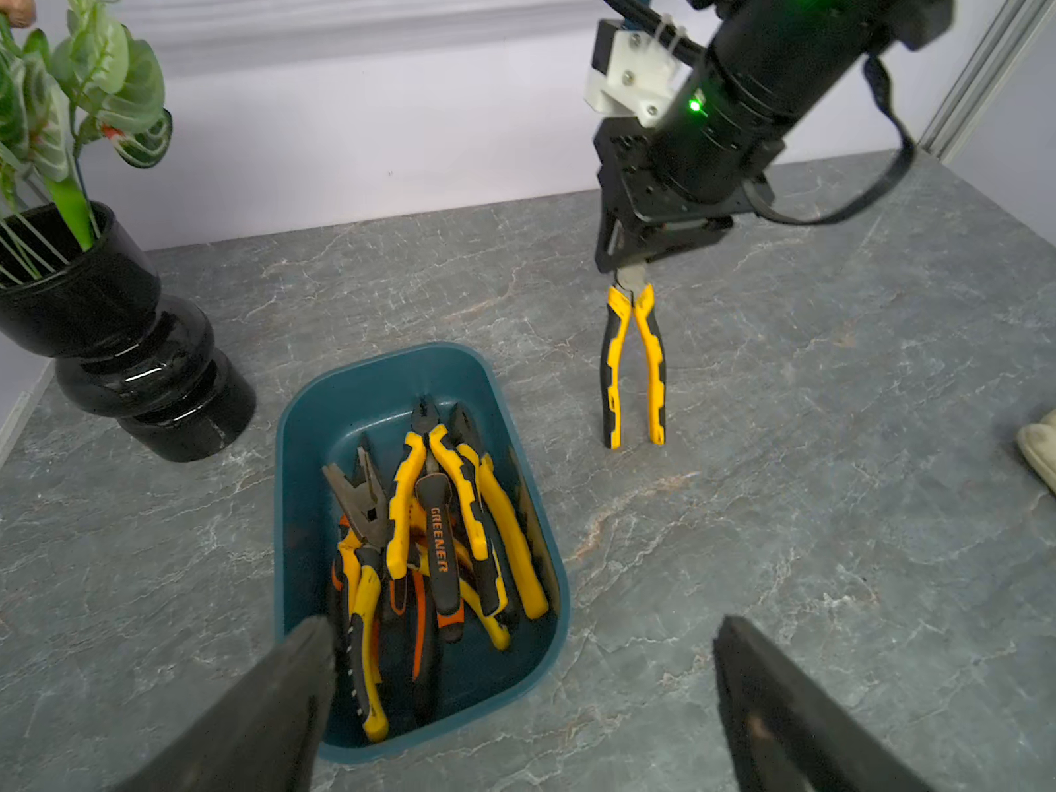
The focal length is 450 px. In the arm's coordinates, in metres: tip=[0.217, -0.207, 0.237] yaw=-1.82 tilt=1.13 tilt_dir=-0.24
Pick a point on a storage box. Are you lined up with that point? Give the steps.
Storage box: pixel (348, 413)
Where the gripper would land, going straight down: (519, 719)
Error right in the picture ≈ -0.145 m
Error up in the picture ≈ 0.199 m
Picture right, in the arm's axes = (cos(yaw), sin(yaw)) = (cos(-1.82), sin(-1.82)) = (-0.247, -0.969)
Picture up, in the arm's axes = (-sin(yaw), cos(yaw)) = (0.969, -0.247)
Move = error right * picture right + error up * picture up = -0.145 * (-0.247, -0.969) + 0.199 * (0.969, -0.247) = (0.229, 0.091) m
New position = tip + move = (0.217, -0.207) + (0.229, 0.091) = (0.446, -0.116) m
Distance to move = sqrt(0.229^2 + 0.091^2) = 0.246 m
Lined up (within 0.02 m)? 0.246 >= 0.02, so no
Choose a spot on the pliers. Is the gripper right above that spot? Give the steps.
Pliers: pixel (436, 535)
Where the gripper would land, going straight down: (519, 719)
Error right in the picture ≈ -0.052 m
Error up in the picture ≈ 0.085 m
Picture right, in the arm's axes = (cos(yaw), sin(yaw)) = (cos(-1.82), sin(-1.82)) = (-0.247, -0.969)
Picture up, in the arm's axes = (-sin(yaw), cos(yaw)) = (0.969, -0.247)
Move = error right * picture right + error up * picture up = -0.052 * (-0.247, -0.969) + 0.085 * (0.969, -0.247) = (0.095, 0.029) m
New position = tip + move = (0.217, -0.207) + (0.095, 0.029) = (0.312, -0.178) m
Distance to move = sqrt(0.095^2 + 0.029^2) = 0.099 m
Lined up (within 0.02 m)? 0.099 >= 0.02, so no
